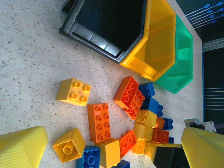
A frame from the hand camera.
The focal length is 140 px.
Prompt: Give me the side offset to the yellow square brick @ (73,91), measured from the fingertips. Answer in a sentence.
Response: Laterally, the yellow square brick @ (73,91) lies away from the gripper tips by 54 millimetres to the left.

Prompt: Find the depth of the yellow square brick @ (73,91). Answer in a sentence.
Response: From the lens, the yellow square brick @ (73,91) is about 183 millimetres away.

